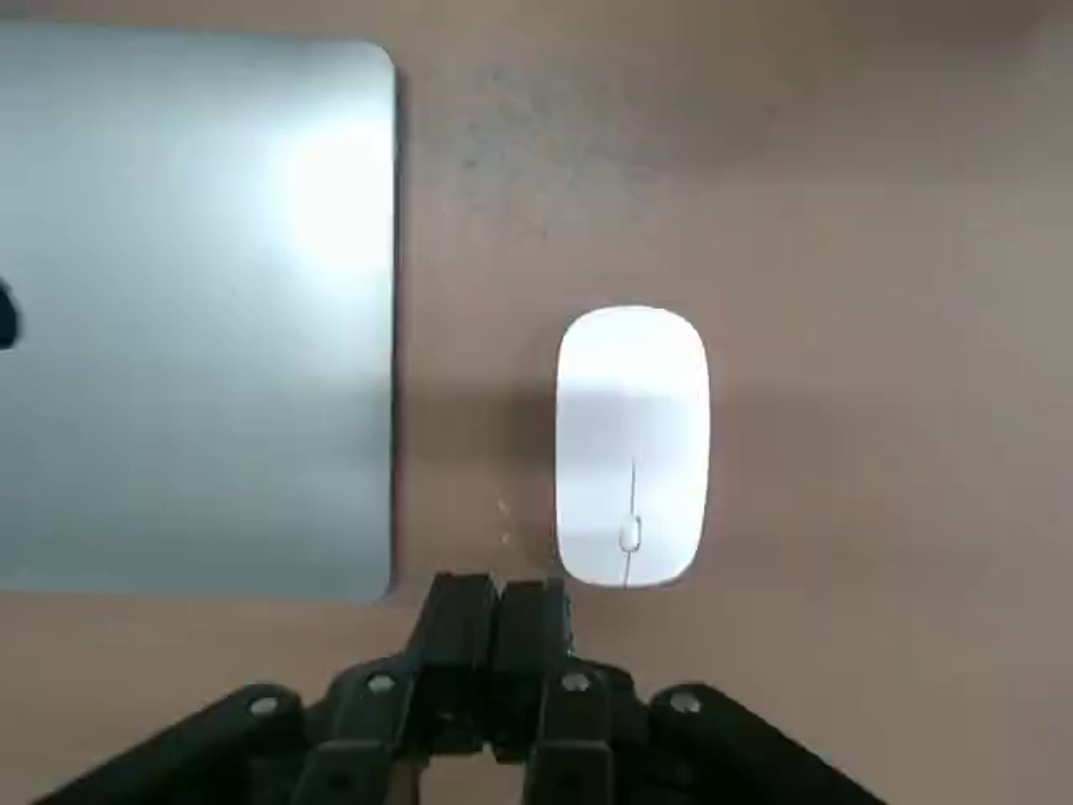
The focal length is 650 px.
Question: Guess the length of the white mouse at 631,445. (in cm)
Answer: It measures roughly 11.2 cm.

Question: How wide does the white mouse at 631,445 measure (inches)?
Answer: Approximately 2.4 in.

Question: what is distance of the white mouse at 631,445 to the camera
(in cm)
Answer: I'd say 25.1 cm.

